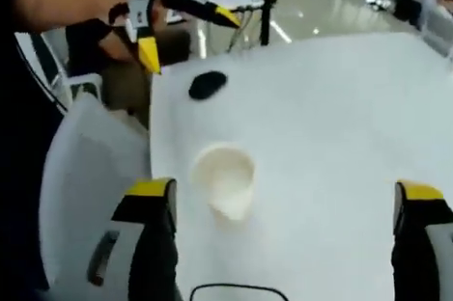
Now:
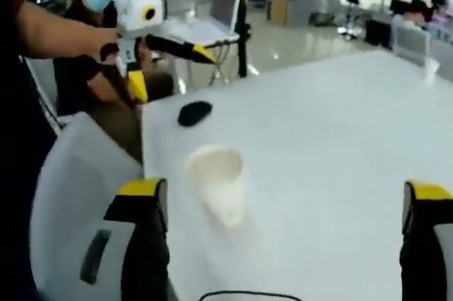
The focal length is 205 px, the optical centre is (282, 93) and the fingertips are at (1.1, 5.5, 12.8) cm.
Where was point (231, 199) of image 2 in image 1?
[237, 202]
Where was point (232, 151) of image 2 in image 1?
[241, 154]
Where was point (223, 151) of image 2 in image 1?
[232, 152]
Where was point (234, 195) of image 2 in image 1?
[242, 197]
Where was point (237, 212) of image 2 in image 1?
[243, 207]
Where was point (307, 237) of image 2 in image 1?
[308, 237]
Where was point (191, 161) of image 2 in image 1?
[199, 158]
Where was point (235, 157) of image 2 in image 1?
[244, 160]
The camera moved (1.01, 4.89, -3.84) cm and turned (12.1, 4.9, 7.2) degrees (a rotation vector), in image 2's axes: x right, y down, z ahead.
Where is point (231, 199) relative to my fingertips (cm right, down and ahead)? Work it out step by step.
Match in image 1: (237, 202)
Lens distortion: significant, but it mostly cancels in the depth
With the camera's turn undone = (237, 202) rotated by (-12.1, -4.9, -7.2) degrees = (229, 276)
Parallax in y = 276 - 199 = 77 px
Pixels from centre = 276 - 93 = 183 px
Depth = (focal length * move down - pixels from centre * move ahead) / parallax = (205 * 4.89 - 183 * (-3.84)) / 77 = (1002.45 - (-702.72)) / 77 = 1705.17 / 77 = 22.1 cm
Right of the camera: about -6.3 cm
Down from the camera: about 13.0 cm
From the fingertips = (right, down, depth) - fingertips = (-6.3, 13.0, 22.1) - (1.1, 5.5, 12.8) = (-7.4, 7.5, 9.3) cm
Would closing now pinch that exact spot? no
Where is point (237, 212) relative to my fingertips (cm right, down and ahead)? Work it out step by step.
Match in image 1: (243, 207)
Lens distortion: significant, but it mostly cancels in the depth
With the camera's turn undone = (243, 207) rotated by (-12.1, -4.9, -7.2) degrees = (237, 282)
Parallax in y = 282 - 212 = 70 px
Pixels from centre = 282 - 93 = 189 px
Depth = (focal length * move down - pixels from centre * move ahead) / parallax = (205 * 4.89 - 189 * (-3.84)) / 70 = (1002.45 - (-725.76)) / 70 = 1728.21 / 70 = 24.7 cm
Right of the camera: about -6.4 cm
Down from the camera: about 16.8 cm
From the fingertips = (right, down, depth) - fingertips = (-6.4, 16.8, 24.7) - (1.1, 5.5, 12.8) = (-7.5, 11.3, 11.9) cm
Would closing now pinch that exact spot? no
